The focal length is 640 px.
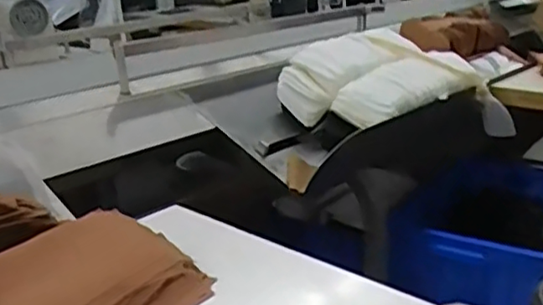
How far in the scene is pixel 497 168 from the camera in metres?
1.61

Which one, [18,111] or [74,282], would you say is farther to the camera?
[18,111]

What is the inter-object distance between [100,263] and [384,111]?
0.69m

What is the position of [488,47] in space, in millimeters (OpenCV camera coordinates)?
(521, -253, 1521)

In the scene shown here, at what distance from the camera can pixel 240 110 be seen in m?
1.18

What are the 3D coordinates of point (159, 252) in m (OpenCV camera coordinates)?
(-0.107, 0.095, 0.611)

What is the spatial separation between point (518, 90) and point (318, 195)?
1.642 feet

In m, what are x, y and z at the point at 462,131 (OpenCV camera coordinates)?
(0.458, -0.051, 1.515)

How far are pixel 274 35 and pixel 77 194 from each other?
657 mm

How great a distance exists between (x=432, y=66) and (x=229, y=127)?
404 millimetres

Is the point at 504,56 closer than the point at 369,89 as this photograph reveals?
No

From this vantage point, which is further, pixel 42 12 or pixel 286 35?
pixel 42 12

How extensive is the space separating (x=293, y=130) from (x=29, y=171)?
512 millimetres

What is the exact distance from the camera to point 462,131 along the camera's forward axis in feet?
4.99

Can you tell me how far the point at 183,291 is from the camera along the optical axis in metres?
0.58

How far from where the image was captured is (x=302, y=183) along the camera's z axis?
1064 millimetres

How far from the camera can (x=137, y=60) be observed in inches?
46.76

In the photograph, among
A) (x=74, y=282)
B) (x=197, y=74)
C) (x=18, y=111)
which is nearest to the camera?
(x=74, y=282)

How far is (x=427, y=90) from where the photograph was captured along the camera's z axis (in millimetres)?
1181

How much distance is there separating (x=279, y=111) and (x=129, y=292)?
74.0 centimetres

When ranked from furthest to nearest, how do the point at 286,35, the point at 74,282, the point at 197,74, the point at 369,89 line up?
the point at 286,35, the point at 197,74, the point at 369,89, the point at 74,282

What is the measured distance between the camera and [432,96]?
3.919 feet

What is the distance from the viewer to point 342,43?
4.084 ft
